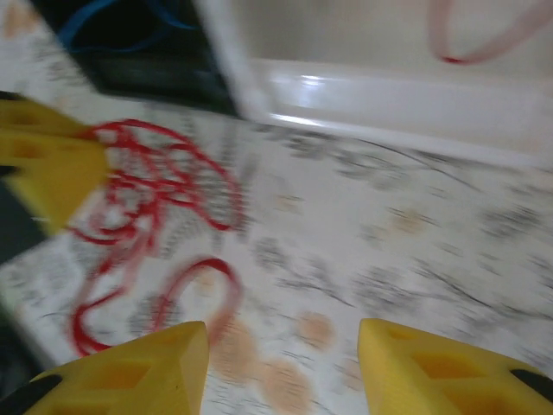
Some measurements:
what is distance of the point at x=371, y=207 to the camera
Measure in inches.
6.0 inches.
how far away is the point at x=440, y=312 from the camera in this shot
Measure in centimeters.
13.7 centimeters.
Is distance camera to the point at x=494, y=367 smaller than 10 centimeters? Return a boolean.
True
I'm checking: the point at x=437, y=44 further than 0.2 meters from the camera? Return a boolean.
False
